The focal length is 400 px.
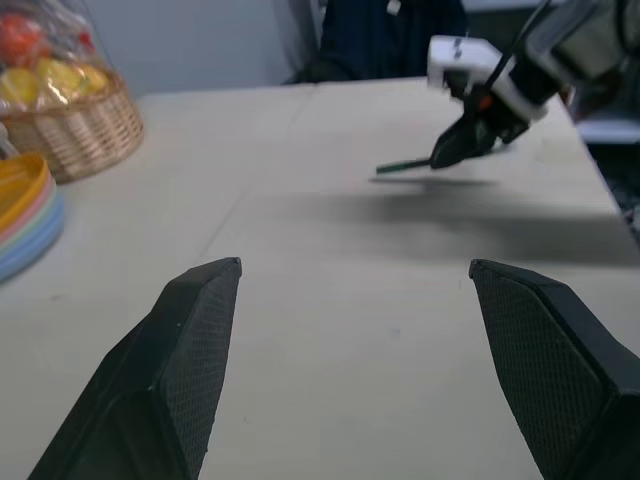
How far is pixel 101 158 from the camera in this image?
55.4 cm

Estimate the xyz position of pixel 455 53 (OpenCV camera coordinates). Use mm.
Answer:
(117, -163, 338)

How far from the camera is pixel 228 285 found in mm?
93

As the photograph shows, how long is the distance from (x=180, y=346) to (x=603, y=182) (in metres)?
0.45

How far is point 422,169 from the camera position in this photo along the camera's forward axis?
0.44 metres

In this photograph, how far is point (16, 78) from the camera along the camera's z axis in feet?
1.74

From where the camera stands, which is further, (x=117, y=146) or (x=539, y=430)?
(x=117, y=146)

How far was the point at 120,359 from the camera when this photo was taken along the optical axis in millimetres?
61

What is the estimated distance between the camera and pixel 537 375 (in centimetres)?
7.3

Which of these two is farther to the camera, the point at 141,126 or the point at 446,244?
the point at 141,126

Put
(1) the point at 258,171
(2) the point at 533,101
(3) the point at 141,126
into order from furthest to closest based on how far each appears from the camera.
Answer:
(3) the point at 141,126 > (1) the point at 258,171 > (2) the point at 533,101

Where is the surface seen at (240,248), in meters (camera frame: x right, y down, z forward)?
(-0.076, 0.006, 0.378)

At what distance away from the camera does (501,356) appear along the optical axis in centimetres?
8.8

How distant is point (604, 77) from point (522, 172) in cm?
13.9

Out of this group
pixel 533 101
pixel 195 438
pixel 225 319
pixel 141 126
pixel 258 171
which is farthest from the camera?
pixel 141 126

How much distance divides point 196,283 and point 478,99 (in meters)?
0.33

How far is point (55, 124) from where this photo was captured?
507 millimetres

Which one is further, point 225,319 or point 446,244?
point 446,244

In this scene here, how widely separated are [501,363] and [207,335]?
64 mm

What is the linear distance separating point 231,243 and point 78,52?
0.42 m

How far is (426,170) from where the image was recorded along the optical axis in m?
0.44

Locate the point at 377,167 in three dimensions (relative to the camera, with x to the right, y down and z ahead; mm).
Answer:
(65, -84, 444)

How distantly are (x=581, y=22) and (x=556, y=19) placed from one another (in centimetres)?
2.1
